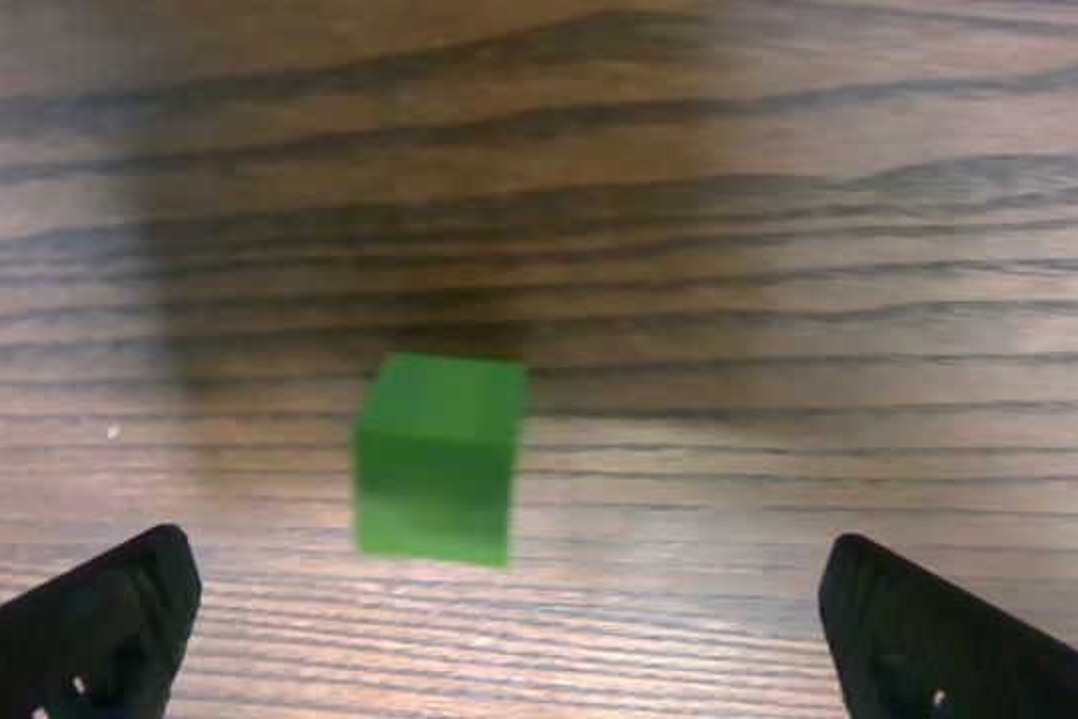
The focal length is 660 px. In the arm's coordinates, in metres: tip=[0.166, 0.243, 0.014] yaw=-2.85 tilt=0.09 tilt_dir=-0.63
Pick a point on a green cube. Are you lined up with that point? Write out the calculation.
Green cube: at (438, 422)
Where the gripper would land: (507, 548)
Error right in the picture: about -0.012 m
Error up in the picture: about 0.019 m
Picture right, in the arm's axes = (cos(yaw), sin(yaw)) = (cos(-2.85), sin(-2.85)) = (-0.958, -0.287)
Picture up, in the arm's axes = (-sin(yaw), cos(yaw)) = (0.287, -0.958)
Move = error right * picture right + error up * picture up = -0.012 * (-0.958, -0.287) + 0.019 * (0.287, -0.958) = (0.017, -0.015) m
New position = tip + move = (0.166, 0.243) + (0.017, -0.015) = (0.183, 0.228) m
Distance to move = sqrt(0.017^2 + (-0.015)^2) = 0.023 m
Lined up (within 0.02 m)? 0.023 >= 0.02, so no
